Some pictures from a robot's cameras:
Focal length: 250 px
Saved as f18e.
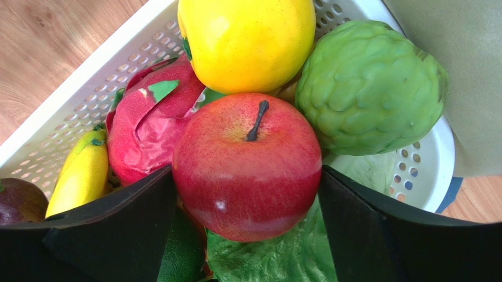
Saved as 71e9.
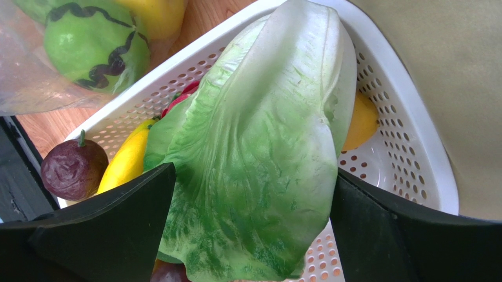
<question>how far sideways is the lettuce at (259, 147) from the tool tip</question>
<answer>0.6 cm to the right</answer>
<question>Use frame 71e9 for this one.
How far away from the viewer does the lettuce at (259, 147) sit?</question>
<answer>12.2 cm</answer>
